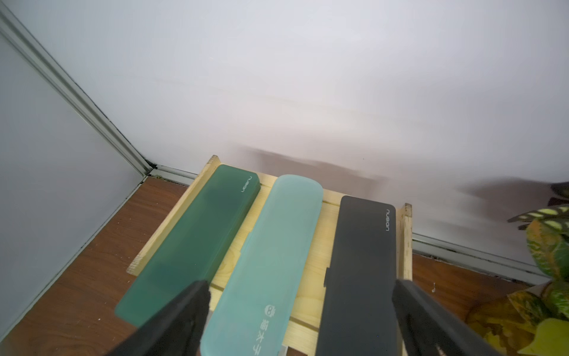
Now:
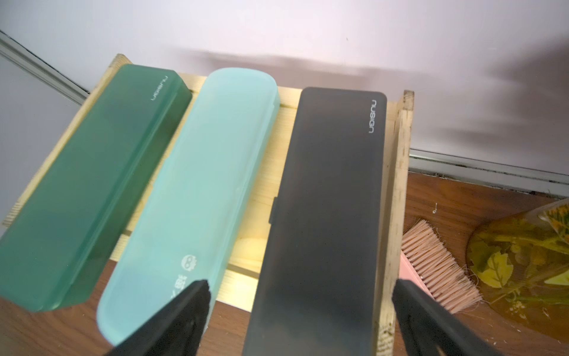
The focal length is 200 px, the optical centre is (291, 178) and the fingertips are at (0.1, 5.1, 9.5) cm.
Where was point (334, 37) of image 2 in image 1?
[354, 156]
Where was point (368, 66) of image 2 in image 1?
[377, 174]
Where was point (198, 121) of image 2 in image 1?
[273, 209]
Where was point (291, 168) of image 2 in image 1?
[337, 248]
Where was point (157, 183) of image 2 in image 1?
[243, 251]
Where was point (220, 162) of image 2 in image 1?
[287, 240]
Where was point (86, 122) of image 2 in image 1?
[195, 203]
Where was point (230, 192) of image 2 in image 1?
[294, 262]
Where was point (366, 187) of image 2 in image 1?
[382, 267]
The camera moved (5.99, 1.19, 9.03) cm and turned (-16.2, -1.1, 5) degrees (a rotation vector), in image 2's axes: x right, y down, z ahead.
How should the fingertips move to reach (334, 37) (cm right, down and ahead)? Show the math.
In image 1: (354, 156)
Lens distortion: small, but non-square pixels can throw off triangulation
Estimated depth ≈ 22.9 cm
Right of the camera ≈ 5.0 cm
Down from the camera ≈ -15.1 cm
From the fingertips = (right, down, depth) − fingertips = (5.0, -15.1, 22.9) − (0.1, 5.1, 9.5) = (4.9, -20.2, 13.4) cm
Would the fingertips close on that exact spot? no
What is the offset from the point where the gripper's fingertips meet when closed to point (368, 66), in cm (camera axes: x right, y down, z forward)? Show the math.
In image 1: (377, 174)
Lens distortion: small, but non-square pixels can throw off triangulation
Estimated depth ≈ 25.0 cm
Right of the camera ≈ 9.7 cm
Down from the camera ≈ -13.1 cm
From the fingertips = (right, down, depth) − fingertips = (9.7, -13.1, 25.0) − (0.1, 5.1, 9.5) = (9.6, -18.2, 15.5) cm
Would the fingertips close on that exact spot? no
